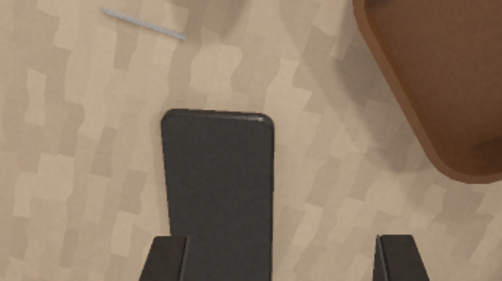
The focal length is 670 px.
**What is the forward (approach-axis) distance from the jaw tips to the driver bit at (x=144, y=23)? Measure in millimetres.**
roughly 243 mm

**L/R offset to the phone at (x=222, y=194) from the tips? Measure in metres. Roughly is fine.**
left: 0.04 m

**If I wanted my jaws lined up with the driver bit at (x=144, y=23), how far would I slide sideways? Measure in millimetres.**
left: 75 mm

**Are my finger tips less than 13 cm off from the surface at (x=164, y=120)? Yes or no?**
no

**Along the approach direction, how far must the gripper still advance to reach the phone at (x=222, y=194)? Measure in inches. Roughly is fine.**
roughly 9 in

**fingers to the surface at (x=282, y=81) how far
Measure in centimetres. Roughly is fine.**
roughly 25 cm

